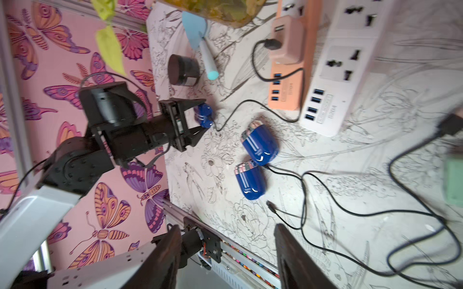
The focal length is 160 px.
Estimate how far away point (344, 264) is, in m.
0.24
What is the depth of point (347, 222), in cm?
22.7
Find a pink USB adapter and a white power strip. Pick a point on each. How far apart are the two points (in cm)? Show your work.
Pink USB adapter: pixel (288, 39), depth ≈ 18.1 cm
White power strip: pixel (338, 82), depth ≈ 18.9 cm
Offset in the image plane ≈ 7.4 cm
Depth offset = 18.9 - 18.1 = 0.8 cm
Distance = √(offset in the image plane² + depth offset²) = √(7.4² + 0.8²) = 7.4 cm
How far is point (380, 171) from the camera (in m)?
0.20
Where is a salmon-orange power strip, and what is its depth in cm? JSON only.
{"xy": [290, 82], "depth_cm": 23.0}
